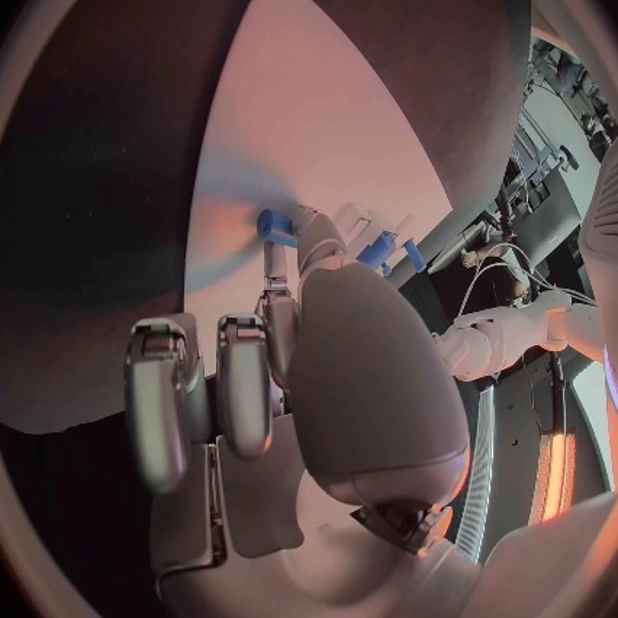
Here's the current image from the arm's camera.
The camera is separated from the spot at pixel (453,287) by 195.7 centimeters.
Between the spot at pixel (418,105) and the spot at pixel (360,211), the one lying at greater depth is the spot at pixel (360,211).
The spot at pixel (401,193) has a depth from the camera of 16.2 centimeters.
